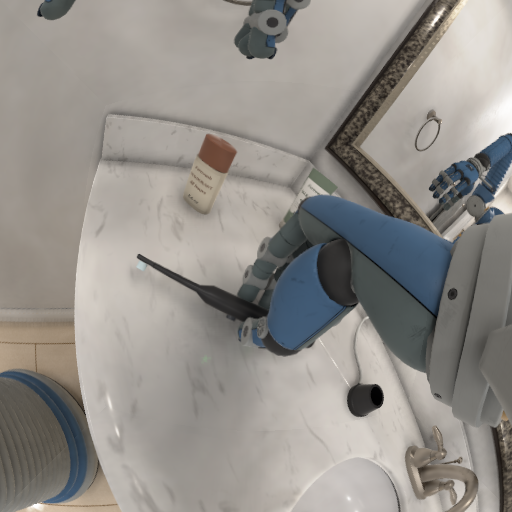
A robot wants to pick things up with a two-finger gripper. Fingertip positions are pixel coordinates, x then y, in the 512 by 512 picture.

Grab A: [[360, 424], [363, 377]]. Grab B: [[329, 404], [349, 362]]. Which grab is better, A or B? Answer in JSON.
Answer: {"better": "A", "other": "misses"}

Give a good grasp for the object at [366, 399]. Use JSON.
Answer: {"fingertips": [[352, 423], [368, 381]]}

